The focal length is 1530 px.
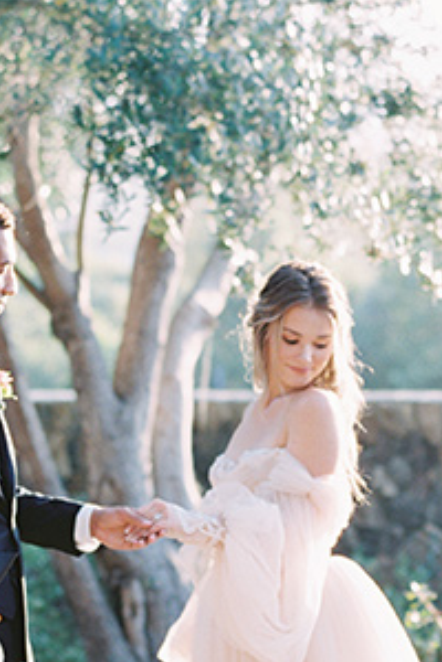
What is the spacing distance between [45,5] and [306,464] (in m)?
3.08

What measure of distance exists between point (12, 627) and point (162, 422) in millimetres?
4320

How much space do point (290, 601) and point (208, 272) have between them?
4248 mm

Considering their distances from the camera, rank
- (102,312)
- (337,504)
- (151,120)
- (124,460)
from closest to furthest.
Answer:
(337,504) → (151,120) → (124,460) → (102,312)

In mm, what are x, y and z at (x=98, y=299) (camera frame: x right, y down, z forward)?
(-2813, -726, 35175)

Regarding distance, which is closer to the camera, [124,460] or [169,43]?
[169,43]

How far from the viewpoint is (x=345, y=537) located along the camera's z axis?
890 cm

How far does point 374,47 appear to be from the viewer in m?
6.69

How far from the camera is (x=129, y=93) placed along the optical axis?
6094mm

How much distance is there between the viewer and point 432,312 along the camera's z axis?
888 inches

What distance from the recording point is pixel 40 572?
9.11 meters

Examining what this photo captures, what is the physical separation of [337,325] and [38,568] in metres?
5.47

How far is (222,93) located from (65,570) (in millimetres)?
2609

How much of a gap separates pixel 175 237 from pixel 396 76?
3.91 ft

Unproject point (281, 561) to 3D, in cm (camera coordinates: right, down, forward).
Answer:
(15, 57, 377)

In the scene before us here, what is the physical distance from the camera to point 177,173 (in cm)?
606

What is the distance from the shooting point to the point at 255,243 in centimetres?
674

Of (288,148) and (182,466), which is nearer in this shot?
(288,148)

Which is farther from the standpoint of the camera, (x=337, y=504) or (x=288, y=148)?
(x=288, y=148)

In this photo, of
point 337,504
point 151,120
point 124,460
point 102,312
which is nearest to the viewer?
point 337,504

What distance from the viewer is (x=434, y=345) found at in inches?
880

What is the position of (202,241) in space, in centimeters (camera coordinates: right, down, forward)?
(-39, -184, 3183)

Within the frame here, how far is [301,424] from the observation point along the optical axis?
3892 millimetres
